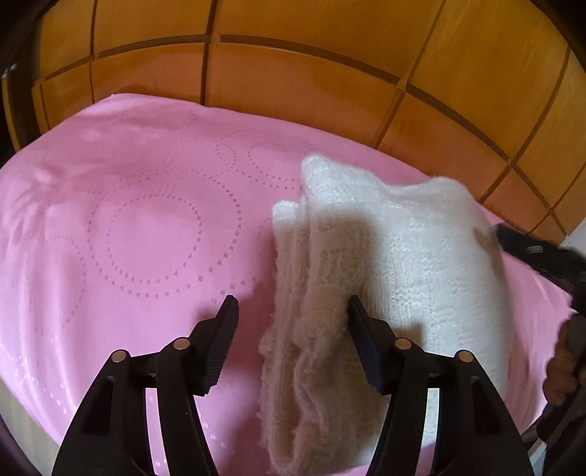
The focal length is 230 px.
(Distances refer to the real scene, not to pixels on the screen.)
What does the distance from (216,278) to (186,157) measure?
191 mm

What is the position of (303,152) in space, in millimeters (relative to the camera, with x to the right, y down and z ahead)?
(21, -150, 363)

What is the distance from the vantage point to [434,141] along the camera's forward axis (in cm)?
41.1

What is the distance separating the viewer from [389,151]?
17.91 inches

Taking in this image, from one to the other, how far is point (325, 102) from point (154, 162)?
339 mm

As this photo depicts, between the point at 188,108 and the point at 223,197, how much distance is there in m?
0.299

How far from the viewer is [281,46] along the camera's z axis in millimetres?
306

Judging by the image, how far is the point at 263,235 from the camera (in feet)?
0.730

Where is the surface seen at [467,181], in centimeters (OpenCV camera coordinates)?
(49.1, -16.6, 46.8)

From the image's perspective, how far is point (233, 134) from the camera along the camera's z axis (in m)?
0.350

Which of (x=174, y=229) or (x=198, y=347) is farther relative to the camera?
(x=174, y=229)

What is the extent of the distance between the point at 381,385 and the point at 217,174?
275 millimetres

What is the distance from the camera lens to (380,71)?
1.057 feet

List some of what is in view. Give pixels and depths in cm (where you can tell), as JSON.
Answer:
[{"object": "pink cover", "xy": [139, 227], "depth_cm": 18.9}, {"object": "white fluffy knit garment", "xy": [403, 264]}, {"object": "wooden panelled wardrobe", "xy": [293, 66], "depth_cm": 33.8}]

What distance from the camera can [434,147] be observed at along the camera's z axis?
1.389ft

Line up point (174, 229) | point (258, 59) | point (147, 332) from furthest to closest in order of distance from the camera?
point (258, 59), point (174, 229), point (147, 332)

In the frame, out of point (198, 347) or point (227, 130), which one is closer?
point (198, 347)

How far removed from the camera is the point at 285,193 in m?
0.274
